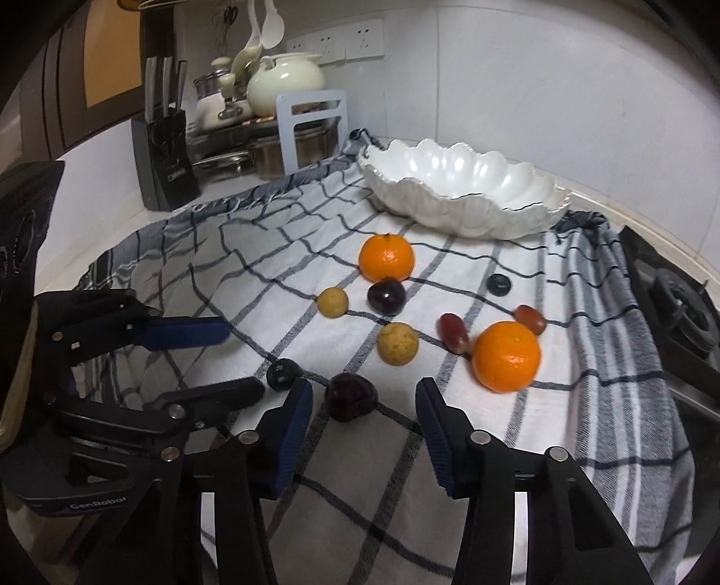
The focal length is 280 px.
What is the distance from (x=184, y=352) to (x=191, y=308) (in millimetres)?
58

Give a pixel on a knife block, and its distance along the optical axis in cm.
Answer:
[164, 158], 38.0 cm

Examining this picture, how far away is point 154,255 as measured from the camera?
30.3 centimetres

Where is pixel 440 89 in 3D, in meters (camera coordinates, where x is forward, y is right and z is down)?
(0.373, 0.140, -0.400)

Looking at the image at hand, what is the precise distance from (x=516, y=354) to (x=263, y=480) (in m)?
0.140

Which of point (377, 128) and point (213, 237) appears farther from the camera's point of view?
point (377, 128)

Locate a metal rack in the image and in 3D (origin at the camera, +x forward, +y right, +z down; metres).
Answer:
(311, 126), at (0.432, -0.098, -0.342)

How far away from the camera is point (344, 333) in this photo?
0.200 meters

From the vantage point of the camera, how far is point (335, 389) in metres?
0.146

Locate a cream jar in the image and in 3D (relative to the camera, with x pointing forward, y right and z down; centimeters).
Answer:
(286, 81), at (36.3, -14.1, -41.4)

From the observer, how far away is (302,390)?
0.111 m

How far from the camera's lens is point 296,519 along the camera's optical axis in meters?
0.106

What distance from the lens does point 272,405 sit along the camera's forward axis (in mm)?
157

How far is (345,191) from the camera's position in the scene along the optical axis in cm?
41.4

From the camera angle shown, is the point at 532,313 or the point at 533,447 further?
the point at 532,313

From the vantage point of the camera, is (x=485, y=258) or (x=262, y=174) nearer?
(x=485, y=258)

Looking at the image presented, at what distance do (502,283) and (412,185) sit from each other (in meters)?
0.120

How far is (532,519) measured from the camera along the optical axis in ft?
0.167

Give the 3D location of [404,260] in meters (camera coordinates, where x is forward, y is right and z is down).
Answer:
(0.221, 0.033, -0.039)

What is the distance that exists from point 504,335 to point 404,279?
4.43 inches

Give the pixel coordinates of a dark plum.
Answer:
(350, 396)
